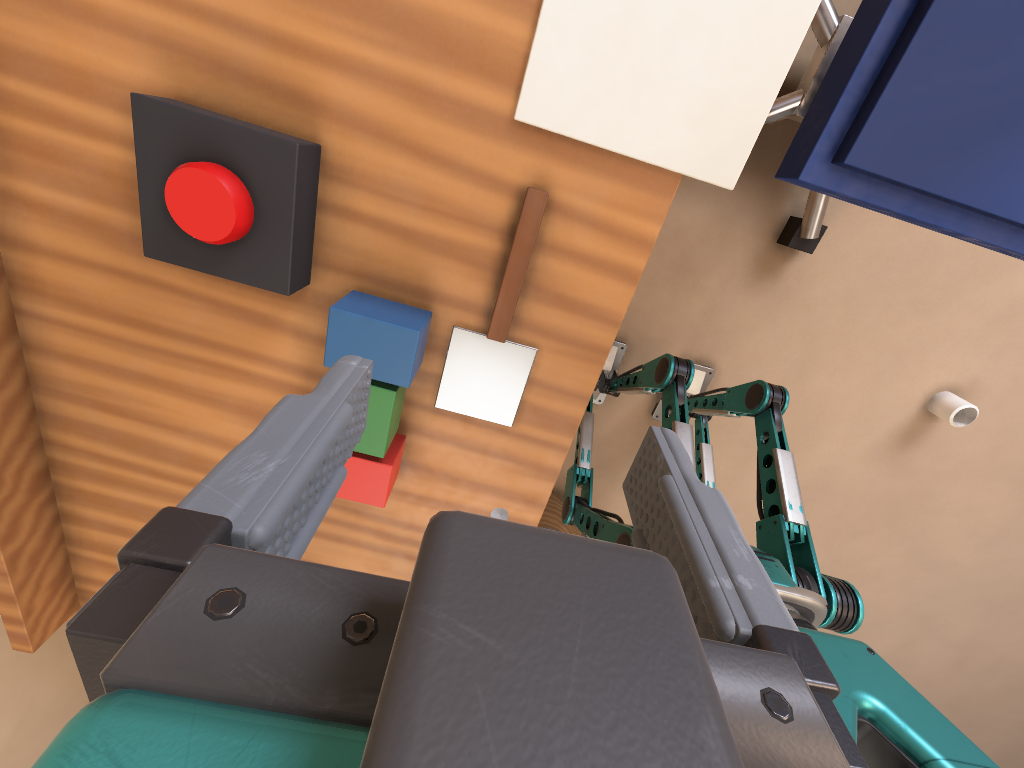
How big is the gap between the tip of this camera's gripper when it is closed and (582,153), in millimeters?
364

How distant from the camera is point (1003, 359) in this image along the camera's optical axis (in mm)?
1311

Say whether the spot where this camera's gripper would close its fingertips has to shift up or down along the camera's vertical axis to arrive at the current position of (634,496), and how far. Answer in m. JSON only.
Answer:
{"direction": "down", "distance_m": 0.023}

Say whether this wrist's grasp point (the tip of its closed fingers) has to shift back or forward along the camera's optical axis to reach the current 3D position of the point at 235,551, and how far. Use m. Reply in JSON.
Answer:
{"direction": "back", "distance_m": 0.091}

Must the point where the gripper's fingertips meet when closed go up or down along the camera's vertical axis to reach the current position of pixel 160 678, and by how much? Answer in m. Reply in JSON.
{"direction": "down", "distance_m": 0.018}

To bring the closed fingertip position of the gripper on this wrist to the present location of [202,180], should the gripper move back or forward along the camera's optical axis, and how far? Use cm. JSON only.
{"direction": "forward", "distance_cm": 22.6}

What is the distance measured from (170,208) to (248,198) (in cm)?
6.4

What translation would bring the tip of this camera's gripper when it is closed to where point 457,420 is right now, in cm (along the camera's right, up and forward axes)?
(-6.6, -3.1, 40.7)

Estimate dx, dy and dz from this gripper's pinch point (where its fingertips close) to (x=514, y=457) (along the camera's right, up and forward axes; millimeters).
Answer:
(5, -81, 430)

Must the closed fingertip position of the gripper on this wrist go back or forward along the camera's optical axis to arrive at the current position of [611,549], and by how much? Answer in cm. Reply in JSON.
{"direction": "back", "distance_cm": 10.3}

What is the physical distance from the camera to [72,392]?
22.27 inches

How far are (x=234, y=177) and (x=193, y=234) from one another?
6.3 centimetres

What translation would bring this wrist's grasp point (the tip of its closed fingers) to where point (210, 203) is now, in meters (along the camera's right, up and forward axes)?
(-0.259, 0.171, 0.234)

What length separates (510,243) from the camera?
46.7cm

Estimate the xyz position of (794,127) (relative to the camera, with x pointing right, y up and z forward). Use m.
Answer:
(0.669, 0.608, 1.072)

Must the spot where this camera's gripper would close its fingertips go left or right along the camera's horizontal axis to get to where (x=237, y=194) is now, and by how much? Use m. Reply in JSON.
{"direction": "left", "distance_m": 0.236}

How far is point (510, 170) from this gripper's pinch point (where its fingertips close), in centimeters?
35.6

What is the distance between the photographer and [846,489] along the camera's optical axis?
5.041 feet

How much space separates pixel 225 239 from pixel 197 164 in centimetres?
6.1

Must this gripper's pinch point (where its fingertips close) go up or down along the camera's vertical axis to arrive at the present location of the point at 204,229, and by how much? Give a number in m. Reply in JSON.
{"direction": "up", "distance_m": 0.152}
